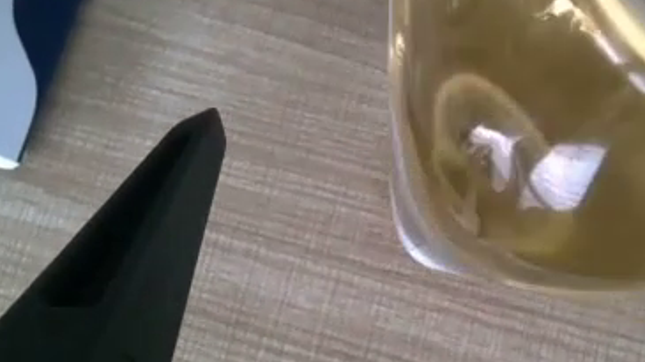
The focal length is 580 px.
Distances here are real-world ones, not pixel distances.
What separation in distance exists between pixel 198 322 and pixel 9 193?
3.08 inches

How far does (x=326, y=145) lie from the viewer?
203mm

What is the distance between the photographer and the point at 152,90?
0.212m

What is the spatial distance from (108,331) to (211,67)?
0.484 ft

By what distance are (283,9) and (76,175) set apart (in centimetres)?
9.2

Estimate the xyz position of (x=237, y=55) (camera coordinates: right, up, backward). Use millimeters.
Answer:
(-30, 45, -211)

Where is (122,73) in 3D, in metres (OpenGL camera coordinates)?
(-0.069, 0.038, -0.213)

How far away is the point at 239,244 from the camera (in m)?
0.200

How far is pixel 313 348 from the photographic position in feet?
0.634

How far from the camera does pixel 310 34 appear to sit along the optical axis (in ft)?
0.689

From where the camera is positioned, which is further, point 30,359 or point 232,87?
point 232,87

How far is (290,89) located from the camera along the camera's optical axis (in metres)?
0.207

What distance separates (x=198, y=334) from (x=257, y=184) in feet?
0.172

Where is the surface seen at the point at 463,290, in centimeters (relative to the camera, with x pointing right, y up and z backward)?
(4.8, -3.7, -19.1)

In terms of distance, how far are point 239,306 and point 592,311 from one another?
0.118m

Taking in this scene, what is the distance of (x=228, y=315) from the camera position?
0.197 metres

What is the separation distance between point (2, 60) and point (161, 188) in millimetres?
105

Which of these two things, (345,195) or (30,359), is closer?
(30,359)

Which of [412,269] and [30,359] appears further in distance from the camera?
[412,269]

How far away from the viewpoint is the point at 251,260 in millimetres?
199

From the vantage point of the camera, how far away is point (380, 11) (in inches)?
8.27
